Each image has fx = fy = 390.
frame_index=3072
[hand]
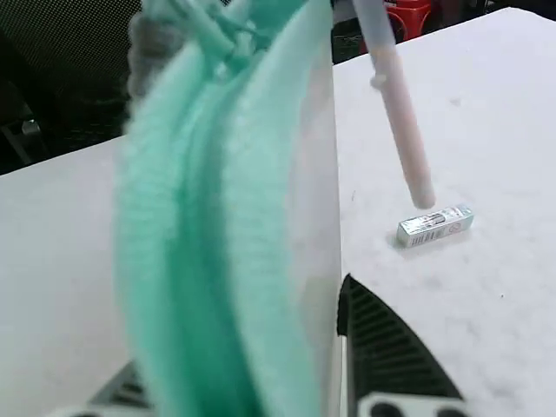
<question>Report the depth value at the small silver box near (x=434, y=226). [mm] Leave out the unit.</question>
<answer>308</answer>
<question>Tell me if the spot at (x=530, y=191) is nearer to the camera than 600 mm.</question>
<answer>Yes</answer>
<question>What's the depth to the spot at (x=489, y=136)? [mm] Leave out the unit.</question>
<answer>404</answer>
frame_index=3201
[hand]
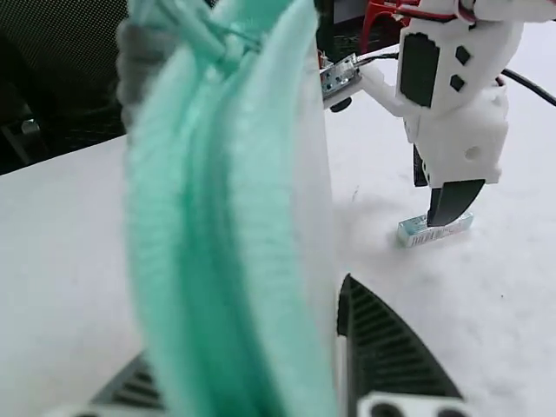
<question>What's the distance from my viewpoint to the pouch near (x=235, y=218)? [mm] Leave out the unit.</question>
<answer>104</answer>
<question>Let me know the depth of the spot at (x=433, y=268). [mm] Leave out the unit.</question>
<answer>296</answer>
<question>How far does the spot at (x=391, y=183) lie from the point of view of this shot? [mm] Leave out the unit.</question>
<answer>367</answer>
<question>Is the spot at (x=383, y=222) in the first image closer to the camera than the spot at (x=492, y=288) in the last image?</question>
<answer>No</answer>
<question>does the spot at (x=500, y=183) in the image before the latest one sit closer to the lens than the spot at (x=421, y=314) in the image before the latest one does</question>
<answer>No</answer>
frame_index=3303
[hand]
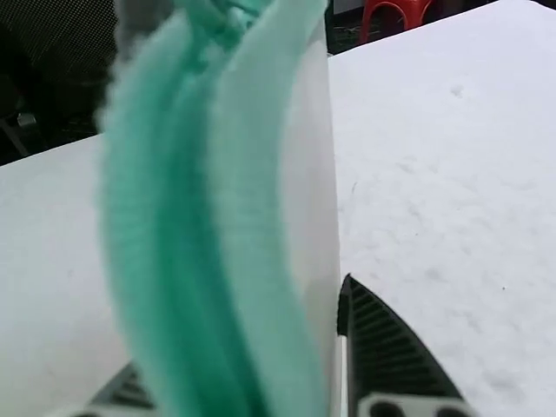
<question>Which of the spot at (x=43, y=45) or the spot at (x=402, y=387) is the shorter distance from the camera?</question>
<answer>spot at (x=402, y=387)</answer>
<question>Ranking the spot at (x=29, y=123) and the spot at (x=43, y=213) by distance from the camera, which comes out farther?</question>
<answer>spot at (x=29, y=123)</answer>
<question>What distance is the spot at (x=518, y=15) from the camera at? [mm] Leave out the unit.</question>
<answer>590</answer>
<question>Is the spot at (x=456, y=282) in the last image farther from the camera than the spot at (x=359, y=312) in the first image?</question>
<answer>Yes</answer>
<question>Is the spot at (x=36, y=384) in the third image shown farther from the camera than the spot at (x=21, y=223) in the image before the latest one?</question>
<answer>No</answer>
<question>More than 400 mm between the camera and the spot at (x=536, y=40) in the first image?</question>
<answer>Yes</answer>
